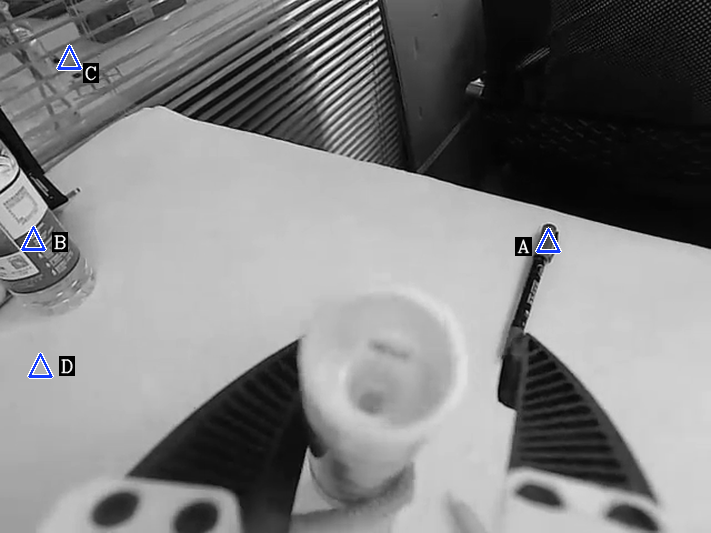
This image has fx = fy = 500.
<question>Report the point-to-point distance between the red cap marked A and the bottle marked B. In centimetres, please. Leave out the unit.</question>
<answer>39.8</answer>
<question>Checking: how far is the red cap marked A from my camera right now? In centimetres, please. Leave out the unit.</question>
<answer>40.8</answer>
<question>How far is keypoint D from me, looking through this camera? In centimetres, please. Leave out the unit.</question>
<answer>39.5</answer>
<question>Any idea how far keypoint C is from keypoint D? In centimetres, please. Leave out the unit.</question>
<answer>40.8</answer>
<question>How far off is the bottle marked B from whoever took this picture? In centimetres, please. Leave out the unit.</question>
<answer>37.6</answer>
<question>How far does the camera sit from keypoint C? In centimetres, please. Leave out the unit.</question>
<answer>60.7</answer>
